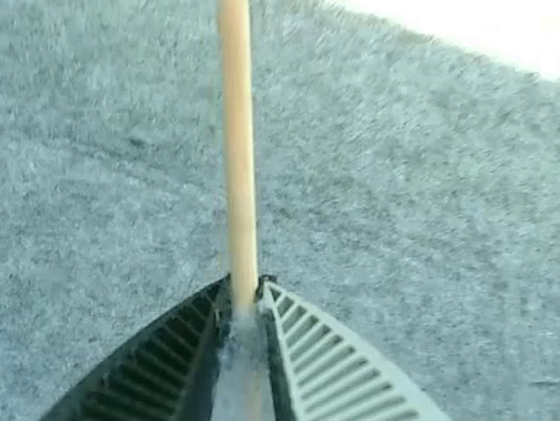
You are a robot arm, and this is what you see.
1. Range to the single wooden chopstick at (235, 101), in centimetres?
11.8 centimetres
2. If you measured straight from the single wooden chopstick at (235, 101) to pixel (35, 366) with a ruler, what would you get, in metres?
0.154 metres
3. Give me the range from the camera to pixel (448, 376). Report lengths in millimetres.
214 millimetres
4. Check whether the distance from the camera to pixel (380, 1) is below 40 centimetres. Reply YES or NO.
YES
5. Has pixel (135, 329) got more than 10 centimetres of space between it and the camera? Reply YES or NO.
YES
